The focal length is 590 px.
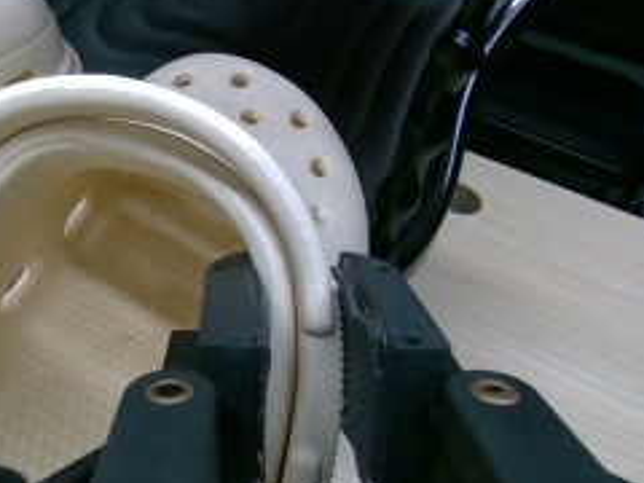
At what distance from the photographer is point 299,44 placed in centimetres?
31.5

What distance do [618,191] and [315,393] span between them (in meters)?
1.230

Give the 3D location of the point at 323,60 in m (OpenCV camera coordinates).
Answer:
(0.000, -0.095, 0.313)

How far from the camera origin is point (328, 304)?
0.094 meters

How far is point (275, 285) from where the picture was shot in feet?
0.313

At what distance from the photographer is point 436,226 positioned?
0.256 meters

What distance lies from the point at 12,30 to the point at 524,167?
3.616ft

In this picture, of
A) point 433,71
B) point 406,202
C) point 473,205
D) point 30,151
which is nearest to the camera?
point 30,151

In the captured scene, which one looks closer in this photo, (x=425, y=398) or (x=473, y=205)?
(x=425, y=398)

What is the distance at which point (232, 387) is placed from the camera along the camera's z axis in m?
0.076

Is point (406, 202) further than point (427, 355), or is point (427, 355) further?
point (406, 202)

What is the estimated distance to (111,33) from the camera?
0.304 meters

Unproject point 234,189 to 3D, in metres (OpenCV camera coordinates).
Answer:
(-0.015, -0.009, 0.100)

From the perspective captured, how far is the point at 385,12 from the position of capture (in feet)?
1.077

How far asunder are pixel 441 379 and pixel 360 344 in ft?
0.042

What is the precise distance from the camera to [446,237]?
1.539ft

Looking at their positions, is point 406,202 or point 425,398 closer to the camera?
point 425,398

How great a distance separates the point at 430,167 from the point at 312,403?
14.3 centimetres

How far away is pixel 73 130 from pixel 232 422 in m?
0.060

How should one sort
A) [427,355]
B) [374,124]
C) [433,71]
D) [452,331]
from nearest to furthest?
1. [427,355]
2. [433,71]
3. [374,124]
4. [452,331]

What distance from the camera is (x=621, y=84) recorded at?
1400 mm

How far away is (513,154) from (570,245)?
72.9 centimetres

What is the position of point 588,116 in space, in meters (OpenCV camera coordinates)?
(0.523, -0.246, 1.241)
